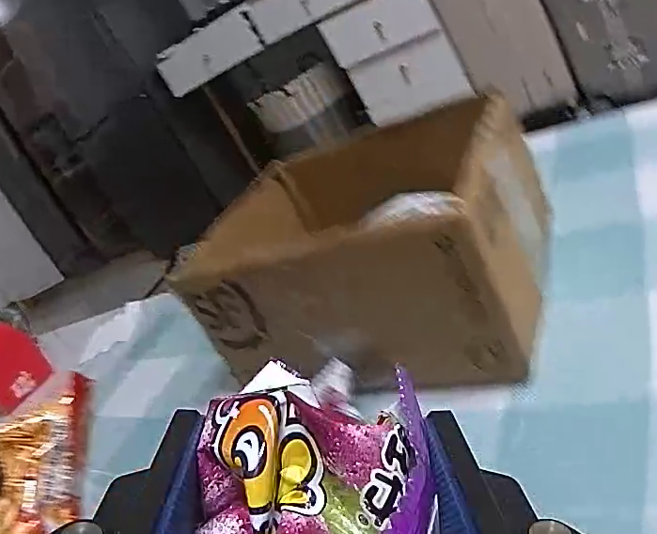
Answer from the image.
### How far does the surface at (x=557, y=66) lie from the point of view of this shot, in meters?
About 1.714 meters.

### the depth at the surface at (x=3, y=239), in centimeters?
About 327.9 centimeters.

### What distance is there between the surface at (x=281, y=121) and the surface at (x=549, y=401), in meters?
About 2.078 meters.

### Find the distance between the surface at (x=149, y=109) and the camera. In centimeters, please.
About 233.5 centimeters.

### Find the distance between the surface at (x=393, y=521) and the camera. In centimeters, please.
About 10.0 centimeters.

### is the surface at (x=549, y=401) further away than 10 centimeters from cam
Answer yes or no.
Yes.

